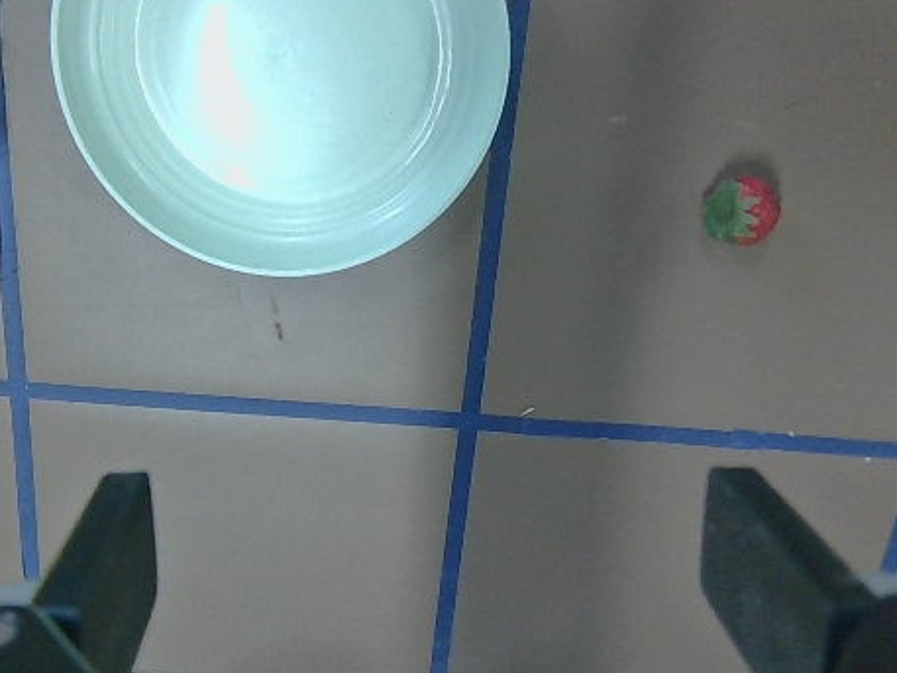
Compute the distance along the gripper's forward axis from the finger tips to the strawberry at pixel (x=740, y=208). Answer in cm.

25.8 cm

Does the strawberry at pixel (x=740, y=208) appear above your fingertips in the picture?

yes

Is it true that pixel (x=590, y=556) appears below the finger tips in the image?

yes

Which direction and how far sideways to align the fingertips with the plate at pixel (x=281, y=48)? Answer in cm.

5.3 cm to the left

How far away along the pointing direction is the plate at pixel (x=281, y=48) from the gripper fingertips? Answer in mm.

271 mm

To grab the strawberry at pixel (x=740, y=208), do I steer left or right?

right

